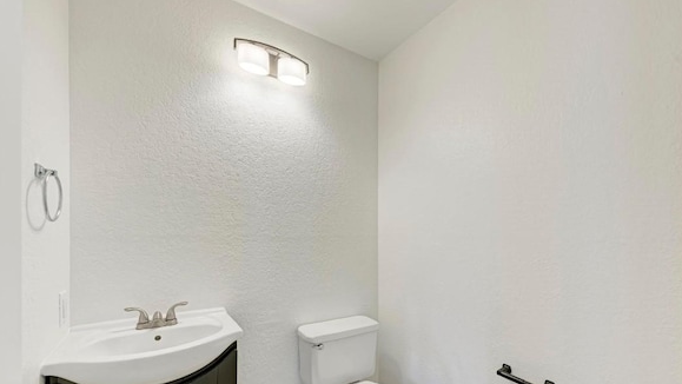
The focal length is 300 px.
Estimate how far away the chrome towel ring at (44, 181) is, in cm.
95.7
